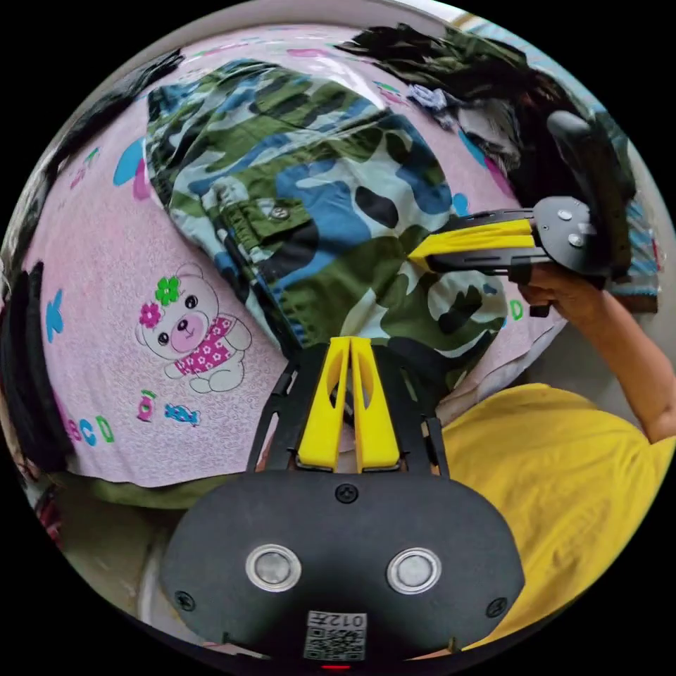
Operator: distance camera the surface at [449, 203]
Robot: The z-distance from the camera to the surface at [449, 203] is 8.1 in.
Operator: distance camera the surface at [327, 450]
Robot: The z-distance from the camera to the surface at [327, 450] is 2.5 in.
Operator: distance camera the surface at [243, 212]
Robot: The z-distance from the camera to the surface at [243, 212] is 5.7 in.
